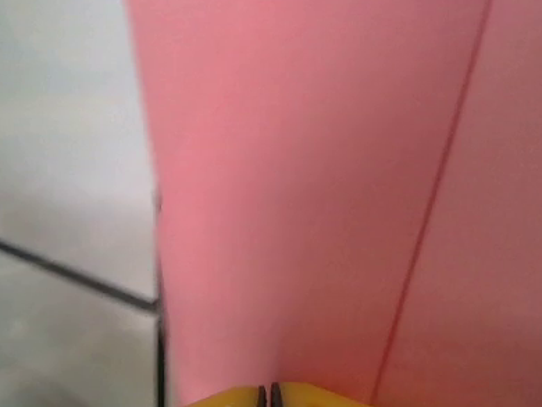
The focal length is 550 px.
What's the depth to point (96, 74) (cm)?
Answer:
Point (96, 74) has a depth from the camera of 12.5 cm.
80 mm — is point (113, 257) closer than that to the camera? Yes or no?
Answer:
No.
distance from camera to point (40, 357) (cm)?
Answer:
From the viewpoint of this photo, point (40, 357) is 15.9 cm away.
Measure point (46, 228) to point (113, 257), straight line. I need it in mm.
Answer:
The Euclidean distance from point (46, 228) to point (113, 257) measures 28 mm.
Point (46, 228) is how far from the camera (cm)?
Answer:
The distance between the lens and point (46, 228) is 14.7 cm.
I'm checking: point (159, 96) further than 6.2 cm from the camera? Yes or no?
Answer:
Yes.
